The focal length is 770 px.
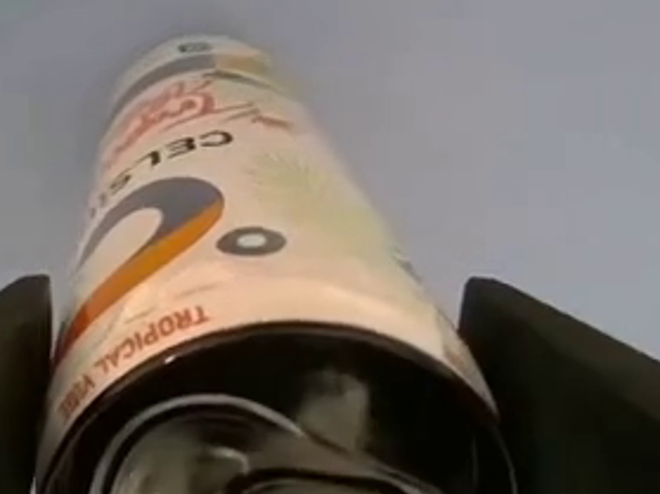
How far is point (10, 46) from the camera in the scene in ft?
0.642

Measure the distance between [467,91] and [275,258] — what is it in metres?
0.157

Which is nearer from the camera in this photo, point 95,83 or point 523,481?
point 523,481

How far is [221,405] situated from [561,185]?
19.0cm

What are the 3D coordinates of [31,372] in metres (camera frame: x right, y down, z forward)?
(-0.034, 0.014, 0.084)

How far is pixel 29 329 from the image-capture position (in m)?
0.084

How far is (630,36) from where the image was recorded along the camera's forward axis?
0.790 feet

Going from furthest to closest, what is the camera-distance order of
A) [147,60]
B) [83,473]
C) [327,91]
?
[327,91] → [147,60] → [83,473]

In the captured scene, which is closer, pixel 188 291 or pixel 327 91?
pixel 188 291

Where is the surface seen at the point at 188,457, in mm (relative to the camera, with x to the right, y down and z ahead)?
(-15, 22, 79)

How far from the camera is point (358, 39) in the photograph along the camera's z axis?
22.0 cm

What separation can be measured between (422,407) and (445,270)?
0.163 metres

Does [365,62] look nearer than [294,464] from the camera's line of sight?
No

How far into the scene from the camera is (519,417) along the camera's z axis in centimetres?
9.5

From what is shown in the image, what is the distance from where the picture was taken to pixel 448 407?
0.084 m

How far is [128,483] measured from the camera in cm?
7.9

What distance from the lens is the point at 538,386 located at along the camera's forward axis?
0.301 ft

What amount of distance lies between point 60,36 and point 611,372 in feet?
0.551

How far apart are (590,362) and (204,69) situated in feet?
0.372

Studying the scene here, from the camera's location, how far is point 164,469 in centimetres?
7.9

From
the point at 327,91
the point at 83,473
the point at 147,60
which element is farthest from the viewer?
the point at 327,91

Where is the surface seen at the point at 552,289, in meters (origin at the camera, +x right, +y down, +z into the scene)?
(0.067, 0.012, 0.255)
